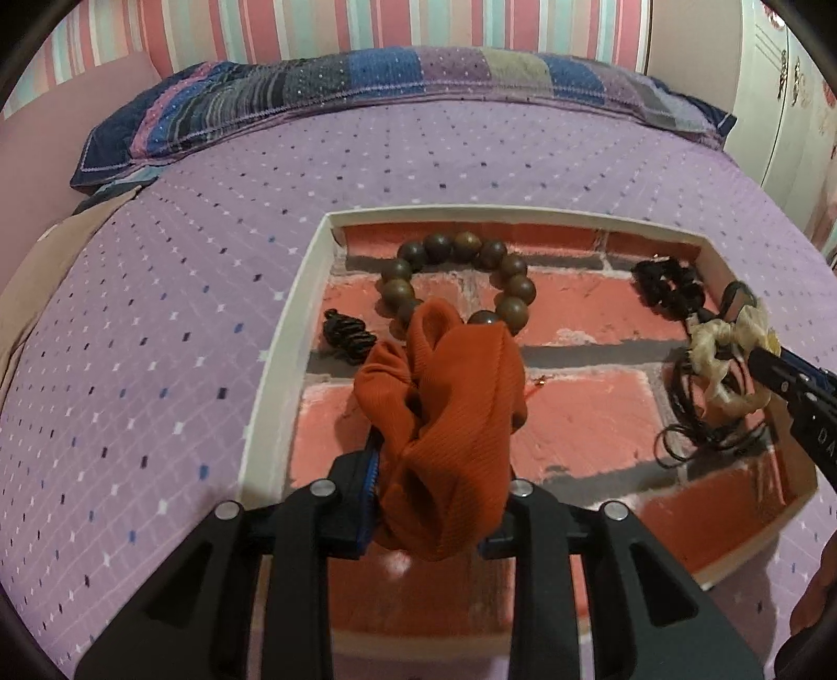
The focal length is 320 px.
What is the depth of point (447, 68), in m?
0.543
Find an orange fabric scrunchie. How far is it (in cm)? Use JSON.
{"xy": [450, 408], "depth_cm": 7.2}
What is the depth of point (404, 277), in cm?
19.5
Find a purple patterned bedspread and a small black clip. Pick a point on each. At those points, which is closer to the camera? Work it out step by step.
Purple patterned bedspread: at (183, 293), depth ≈ 22.7 cm
Small black clip: at (348, 335), depth ≈ 16.4 cm
Depths: 16.4 < 22.7
Answer: small black clip
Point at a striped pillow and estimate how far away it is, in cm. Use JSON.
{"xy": [366, 84], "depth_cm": 55.1}
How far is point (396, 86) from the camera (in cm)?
55.8
